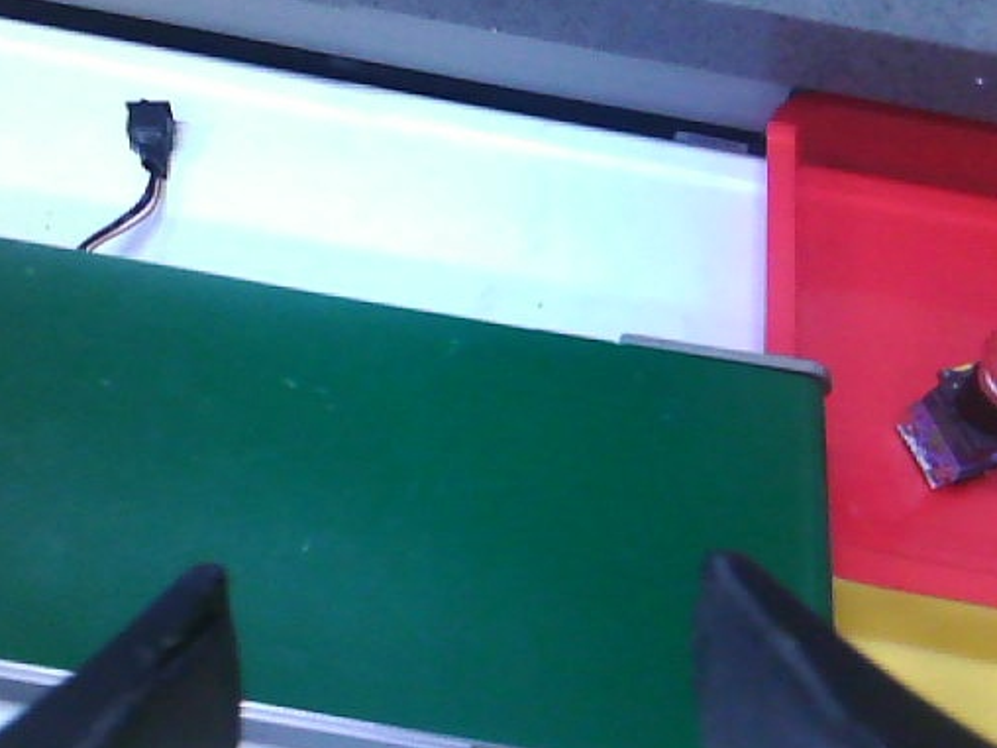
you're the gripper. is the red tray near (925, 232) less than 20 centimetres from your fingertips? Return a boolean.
false
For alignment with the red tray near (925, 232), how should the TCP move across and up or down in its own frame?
right 22.5 centimetres; down 3.6 centimetres
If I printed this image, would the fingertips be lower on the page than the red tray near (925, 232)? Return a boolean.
true
